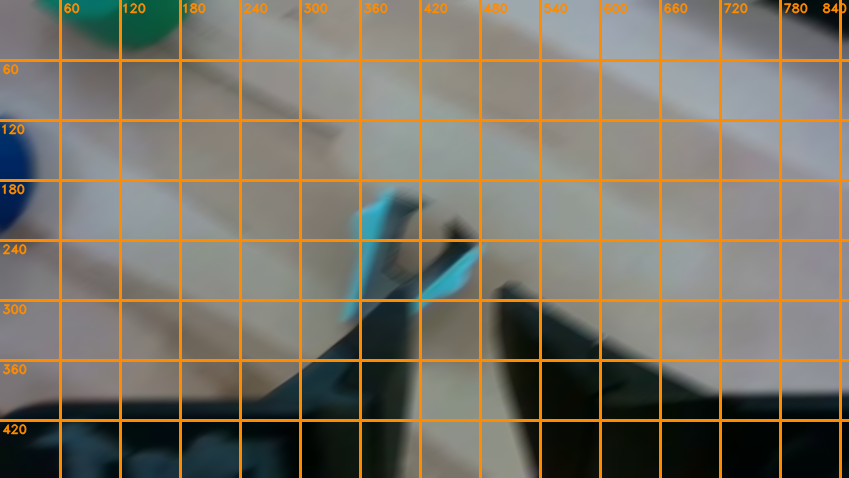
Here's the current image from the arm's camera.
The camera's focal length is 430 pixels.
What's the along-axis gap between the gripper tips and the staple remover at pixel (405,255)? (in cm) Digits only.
6.6
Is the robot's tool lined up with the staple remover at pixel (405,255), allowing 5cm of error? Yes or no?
Yes.
